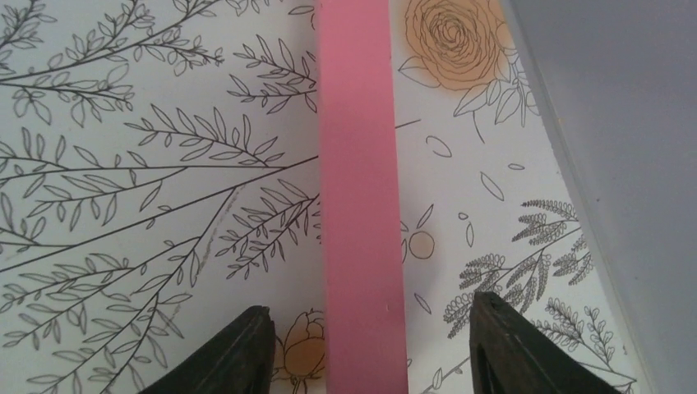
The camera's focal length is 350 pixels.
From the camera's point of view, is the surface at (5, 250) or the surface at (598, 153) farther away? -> The surface at (598, 153)
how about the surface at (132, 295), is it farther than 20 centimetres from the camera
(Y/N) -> N
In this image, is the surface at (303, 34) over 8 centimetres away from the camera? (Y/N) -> Y
